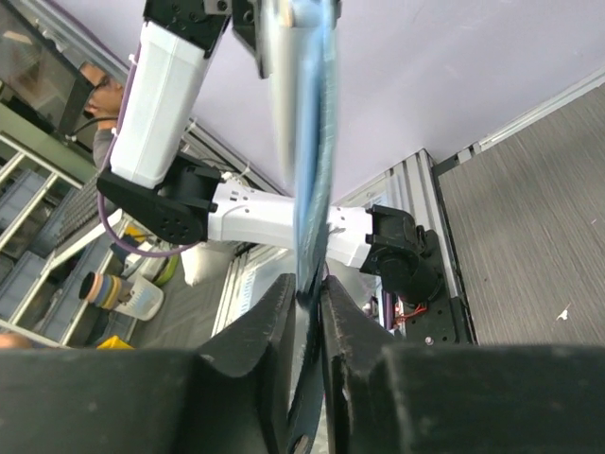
### Can you tell how far the surface at [34, 71] is from the camera? Report lengths in millimeters. Return JSON.
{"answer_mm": 625}

### What's the distance to the surface at [527, 300] from the camera position? Report lengths in millimeters. Return JSON.
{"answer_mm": 469}

### In this picture, how far from the camera is the dark monitor at [7, 57]? Report lengths in millimeters. Return JSON.
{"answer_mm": 643}

### Please compare the surface at [245, 130] and the surface at [220, 342] and say which is nearer to the camera. Return JSON.
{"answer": "surface at [220, 342]"}

### Which sits further from the lens, the surface at [411, 306] or the surface at [354, 347]? Return JSON.
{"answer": "surface at [411, 306]"}

### Tell me the distance between the surface at [527, 300] and the dark monitor at [7, 57]. Report lengths in millimeters. Return JSON.
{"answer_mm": 820}

